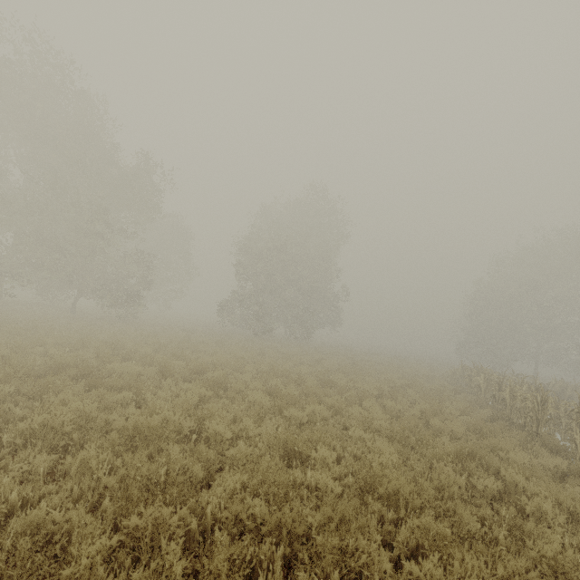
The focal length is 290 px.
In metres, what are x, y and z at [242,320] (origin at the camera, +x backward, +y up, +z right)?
(-31.42, -3.29, -5.16)

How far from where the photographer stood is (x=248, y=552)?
10.4 ft

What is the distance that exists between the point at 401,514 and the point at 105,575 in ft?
12.1

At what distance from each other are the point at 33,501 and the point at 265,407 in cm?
508

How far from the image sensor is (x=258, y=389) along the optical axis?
9.99m

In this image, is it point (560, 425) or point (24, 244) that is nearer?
point (560, 425)

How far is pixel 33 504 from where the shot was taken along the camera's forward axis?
3457 millimetres

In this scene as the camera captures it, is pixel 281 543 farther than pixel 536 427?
No

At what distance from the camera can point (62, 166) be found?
20.9 meters

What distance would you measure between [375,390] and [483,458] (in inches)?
211

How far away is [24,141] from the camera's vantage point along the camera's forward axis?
22.0 metres

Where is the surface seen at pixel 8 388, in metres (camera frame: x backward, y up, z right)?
(-6.25, -2.12, -6.07)

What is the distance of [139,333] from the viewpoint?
17391 mm

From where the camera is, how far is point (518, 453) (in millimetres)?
6824

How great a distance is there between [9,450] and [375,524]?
5.73 metres

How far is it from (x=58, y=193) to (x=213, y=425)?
71.4ft

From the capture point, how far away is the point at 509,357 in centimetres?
3366

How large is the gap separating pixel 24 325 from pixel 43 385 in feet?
35.9

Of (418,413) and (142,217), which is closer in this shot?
(418,413)

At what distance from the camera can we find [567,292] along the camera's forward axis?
33.2m

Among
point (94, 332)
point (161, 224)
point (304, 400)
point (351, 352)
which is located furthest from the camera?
point (161, 224)

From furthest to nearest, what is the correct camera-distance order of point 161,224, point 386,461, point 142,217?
point 161,224, point 142,217, point 386,461
